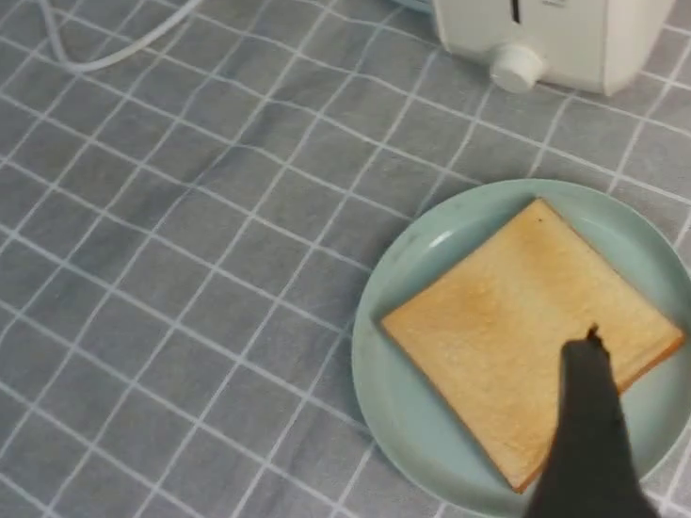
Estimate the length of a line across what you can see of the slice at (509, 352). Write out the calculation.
Actual size ≈ 11.0 cm
Opposite edges: (451, 407), (607, 263)
Size in pixels = √((607 − 451)² + (407 − 263)²) = 212 px
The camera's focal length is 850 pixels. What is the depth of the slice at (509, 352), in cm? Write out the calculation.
Distance = focal length × actual size / size in pixels = 850 × 11.0 / 212 = 44.1 cm
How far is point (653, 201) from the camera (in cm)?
49.1
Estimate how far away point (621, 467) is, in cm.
8.5
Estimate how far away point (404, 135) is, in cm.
54.6
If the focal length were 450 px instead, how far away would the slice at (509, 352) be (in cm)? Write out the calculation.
Distance = focal length × actual size / size in pixels = 450 × 11.0 / 212 = 23.3 cm
